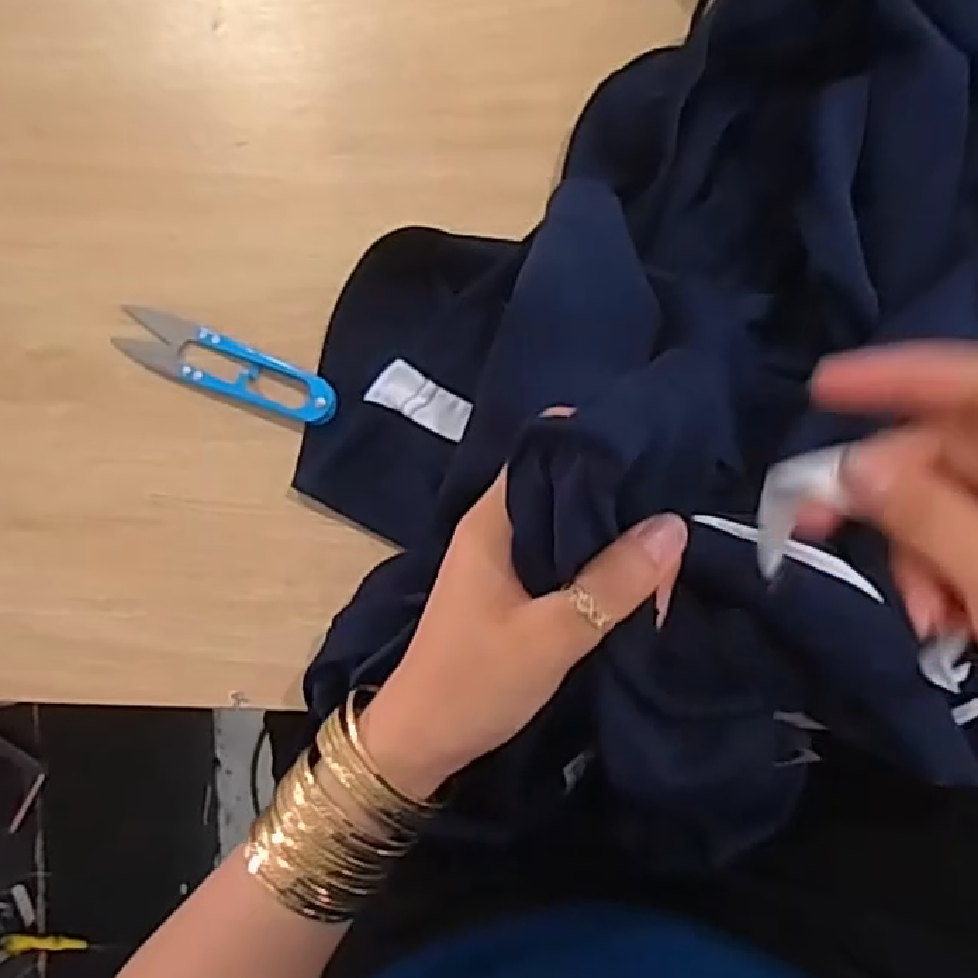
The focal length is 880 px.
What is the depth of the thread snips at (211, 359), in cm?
43.1
